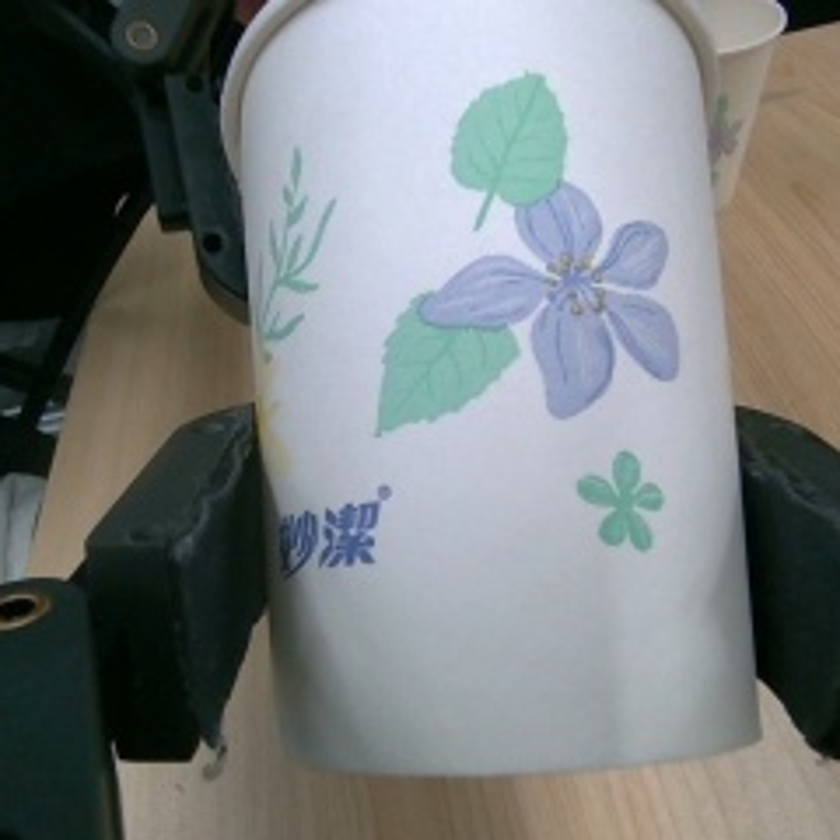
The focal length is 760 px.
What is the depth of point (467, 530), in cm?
7.2
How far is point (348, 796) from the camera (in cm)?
20.2
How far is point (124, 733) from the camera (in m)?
0.070
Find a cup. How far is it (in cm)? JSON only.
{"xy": [488, 404], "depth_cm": 7.4}
